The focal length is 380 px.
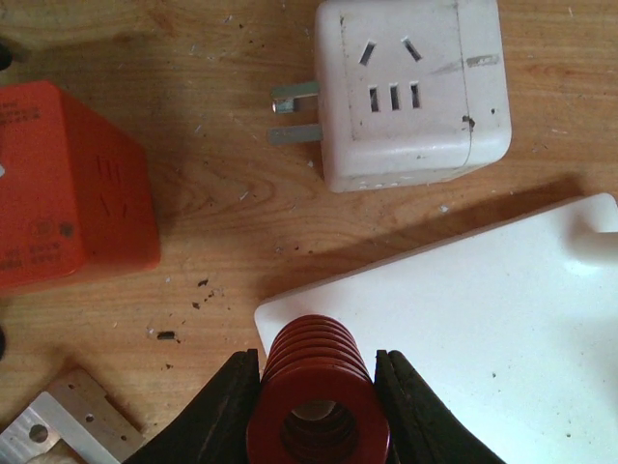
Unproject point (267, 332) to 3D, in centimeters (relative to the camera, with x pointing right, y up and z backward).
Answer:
(-2.0, -3.9, -15.5)

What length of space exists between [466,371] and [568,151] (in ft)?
0.36

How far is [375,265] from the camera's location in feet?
0.52

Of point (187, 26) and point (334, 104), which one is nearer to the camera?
point (334, 104)

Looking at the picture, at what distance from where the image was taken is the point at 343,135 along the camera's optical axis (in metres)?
0.11

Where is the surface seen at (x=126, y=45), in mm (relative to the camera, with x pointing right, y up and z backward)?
(-87, 87, -170)

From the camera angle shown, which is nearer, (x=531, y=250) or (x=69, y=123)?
(x=69, y=123)

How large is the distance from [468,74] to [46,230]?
0.13 metres

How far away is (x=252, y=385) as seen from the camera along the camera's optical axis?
0.08 metres

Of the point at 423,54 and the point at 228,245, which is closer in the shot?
the point at 423,54

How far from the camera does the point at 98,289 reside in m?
0.17

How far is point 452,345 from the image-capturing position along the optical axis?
0.512 ft

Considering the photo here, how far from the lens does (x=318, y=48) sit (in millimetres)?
117

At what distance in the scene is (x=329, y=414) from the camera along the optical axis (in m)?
0.10

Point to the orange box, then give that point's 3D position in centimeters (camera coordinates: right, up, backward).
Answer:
[72,185], at (-7.2, 1.5, -11.1)

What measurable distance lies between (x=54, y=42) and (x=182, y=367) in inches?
6.26

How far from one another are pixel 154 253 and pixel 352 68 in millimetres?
109

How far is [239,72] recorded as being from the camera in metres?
0.17
